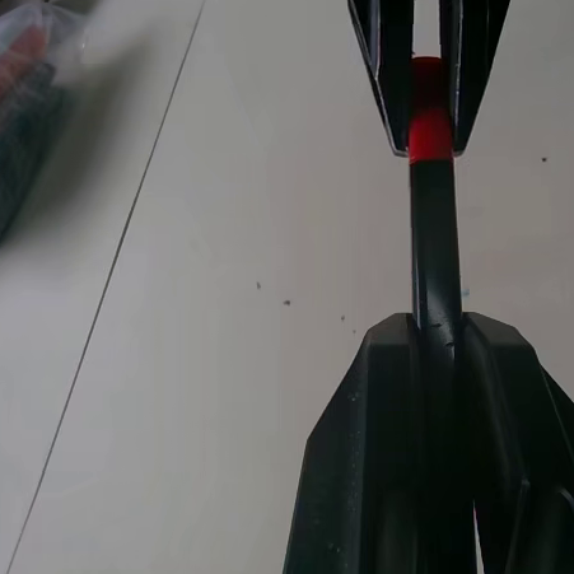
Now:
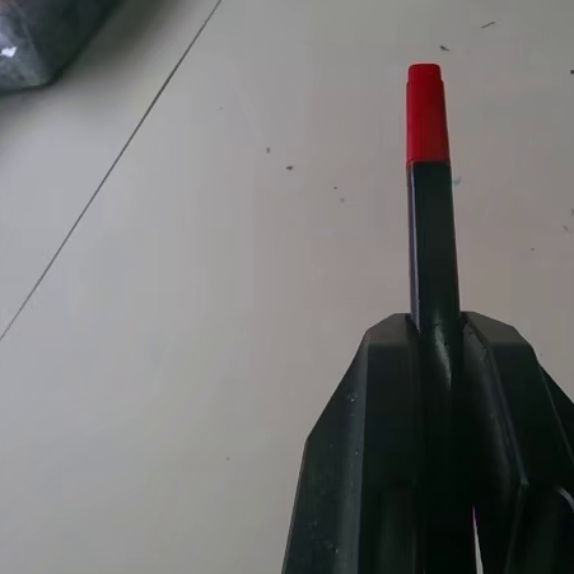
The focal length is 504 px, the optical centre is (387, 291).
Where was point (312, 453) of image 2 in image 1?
on the gripper
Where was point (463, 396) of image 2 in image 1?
on the gripper
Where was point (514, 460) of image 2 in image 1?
on the gripper
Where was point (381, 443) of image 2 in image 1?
on the gripper
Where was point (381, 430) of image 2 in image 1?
on the gripper
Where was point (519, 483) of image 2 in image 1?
on the gripper
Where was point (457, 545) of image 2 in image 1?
on the gripper
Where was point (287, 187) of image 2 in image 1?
[279, 352]
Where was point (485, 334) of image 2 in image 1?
on the gripper
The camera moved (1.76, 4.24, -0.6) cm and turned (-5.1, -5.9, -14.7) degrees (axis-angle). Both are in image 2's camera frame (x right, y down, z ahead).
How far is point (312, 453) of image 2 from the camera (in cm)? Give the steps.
Same point in image 1: it moves with the camera, so can't triangulate
Estimated depth ~ 6.5 cm
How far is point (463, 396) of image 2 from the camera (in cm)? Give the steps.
Same point in image 1: it moves with the camera, so can't triangulate
Estimated depth ~ 8.0 cm
